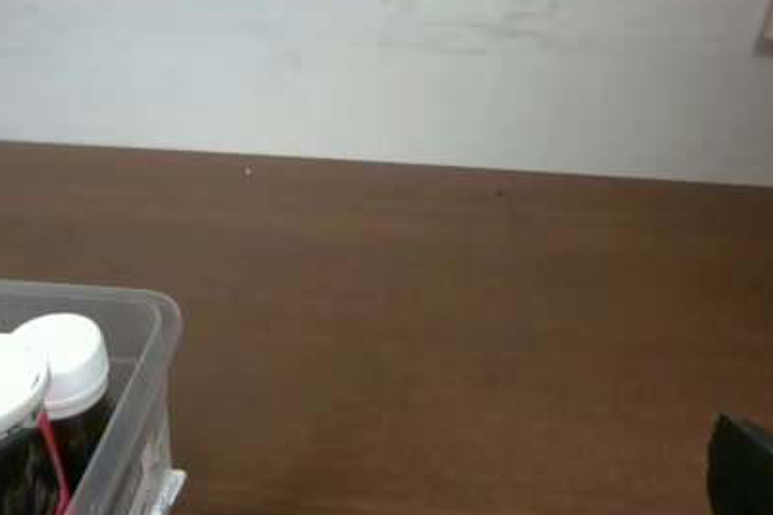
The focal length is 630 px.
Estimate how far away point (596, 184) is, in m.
0.607
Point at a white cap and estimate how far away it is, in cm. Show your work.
Position in the image: (60, 334)
Endpoints: (49, 314), (89, 406)
Apparent size = sqrt((89 - 49)**2 + (406 - 314)**2) = 100 px
True size ~ 3.3 cm
Distance from the camera = focal length * true size / apparent size = 630 * 3.3 / 100 = 20.8 cm
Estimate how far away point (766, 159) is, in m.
0.619
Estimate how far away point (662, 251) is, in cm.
49.8
